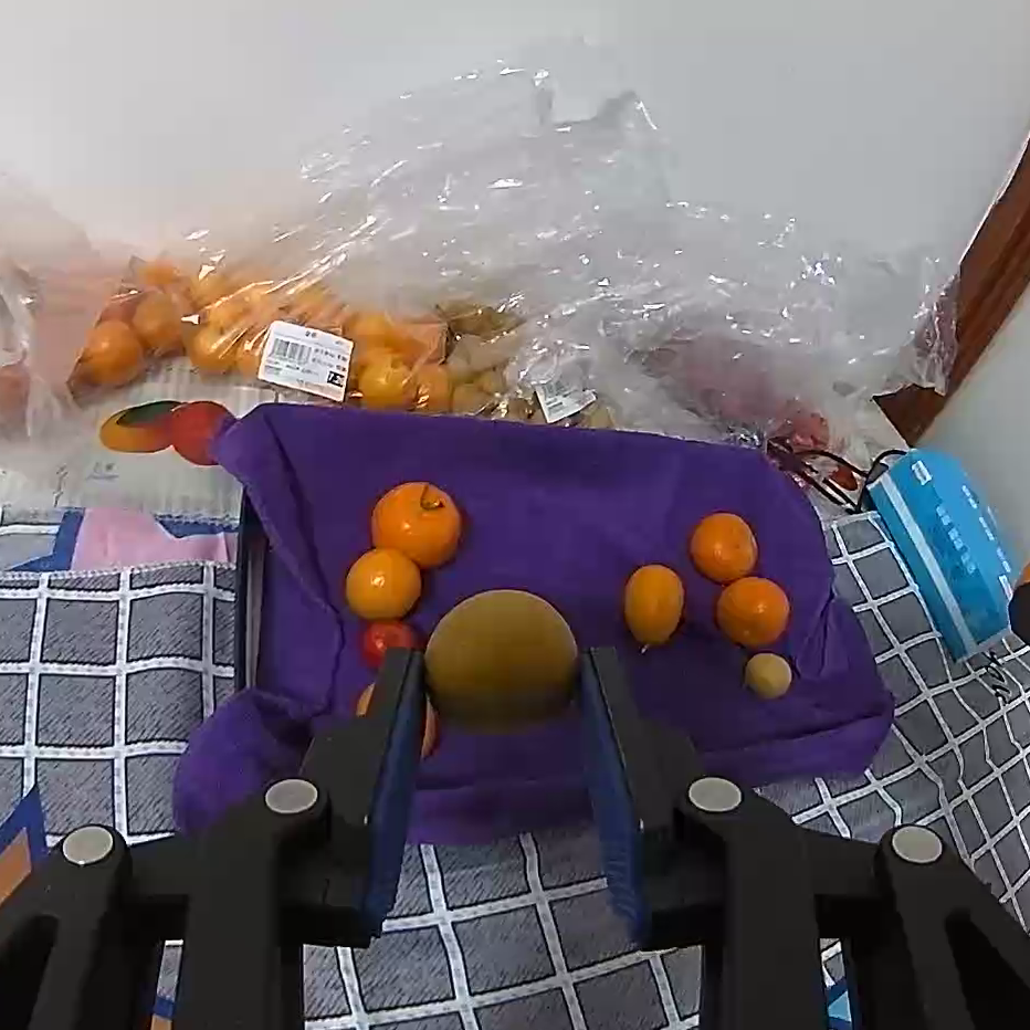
- Can I get the width of the brown-green round fruit in centimeters? Answer in a sentence.
- I'd put it at 2.6 centimetres.
- Which object, the purple cloth or the brown-green round fruit, has more distance to the camera? Answer in a sentence.
- I think the purple cloth.
